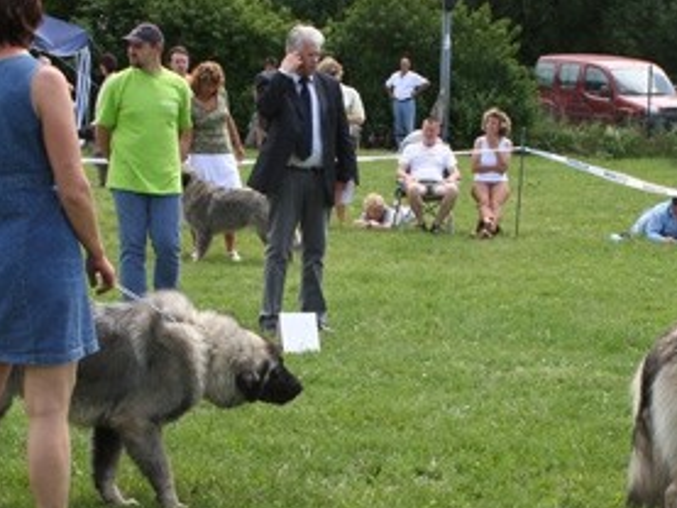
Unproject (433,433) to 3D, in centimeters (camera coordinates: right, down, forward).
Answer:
(44, 83, 695)

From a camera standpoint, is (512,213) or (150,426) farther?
(512,213)

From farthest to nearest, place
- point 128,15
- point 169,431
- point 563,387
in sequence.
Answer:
1. point 128,15
2. point 563,387
3. point 169,431

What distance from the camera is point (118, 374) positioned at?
5.59 meters

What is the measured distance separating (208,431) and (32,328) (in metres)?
2.22

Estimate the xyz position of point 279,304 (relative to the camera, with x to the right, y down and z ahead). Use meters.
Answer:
(-0.37, 0.31, 9.41)

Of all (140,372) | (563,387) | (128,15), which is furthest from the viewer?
(128,15)

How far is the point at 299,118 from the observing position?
9057 millimetres

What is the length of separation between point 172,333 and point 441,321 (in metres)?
4.64

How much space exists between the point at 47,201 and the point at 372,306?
6.11 m

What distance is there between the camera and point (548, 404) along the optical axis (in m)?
7.62

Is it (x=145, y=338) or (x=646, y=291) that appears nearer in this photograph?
(x=145, y=338)

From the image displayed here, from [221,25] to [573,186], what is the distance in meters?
8.88

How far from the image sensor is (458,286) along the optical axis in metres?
11.9

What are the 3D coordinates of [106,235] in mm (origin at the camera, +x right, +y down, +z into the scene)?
(-2276, -178, 14754)

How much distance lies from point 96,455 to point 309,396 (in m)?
1.97

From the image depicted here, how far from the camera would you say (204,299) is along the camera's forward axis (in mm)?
11039

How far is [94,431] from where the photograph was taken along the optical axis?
227 inches

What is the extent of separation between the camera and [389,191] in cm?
2043

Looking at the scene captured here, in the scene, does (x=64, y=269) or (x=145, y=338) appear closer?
(x=64, y=269)

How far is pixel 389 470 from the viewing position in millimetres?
6331

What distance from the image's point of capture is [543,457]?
21.4 ft

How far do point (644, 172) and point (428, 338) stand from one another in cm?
1720
